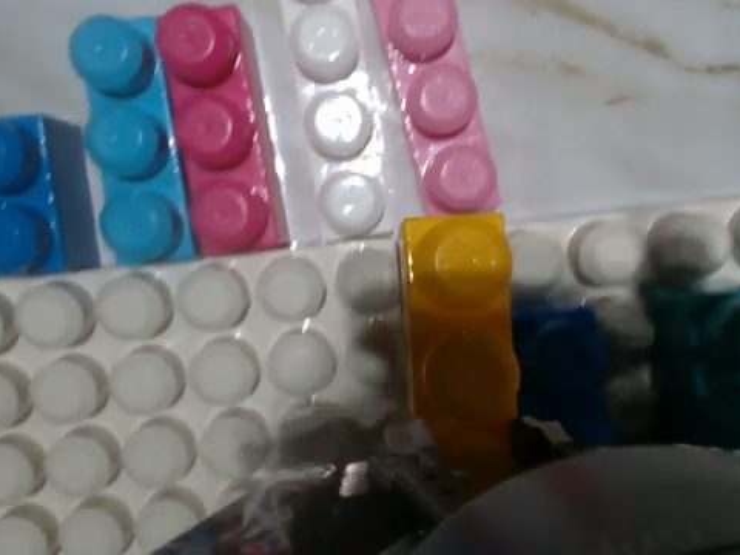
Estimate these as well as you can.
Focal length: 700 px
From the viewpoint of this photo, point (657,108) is 30.6cm away.
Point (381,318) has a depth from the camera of 28.2cm.
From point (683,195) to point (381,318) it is 14.4cm.
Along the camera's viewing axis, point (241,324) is 28.6cm out.
